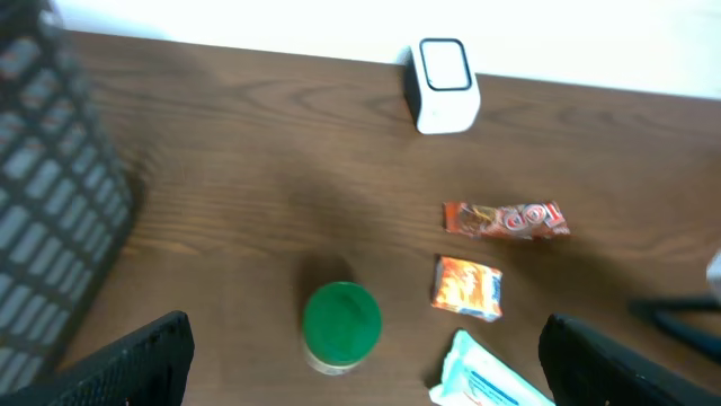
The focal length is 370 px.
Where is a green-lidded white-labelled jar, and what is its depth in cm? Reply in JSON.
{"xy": [341, 315], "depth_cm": 30.3}
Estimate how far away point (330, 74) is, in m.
0.567
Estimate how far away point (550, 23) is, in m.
0.561
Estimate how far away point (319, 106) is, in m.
0.530
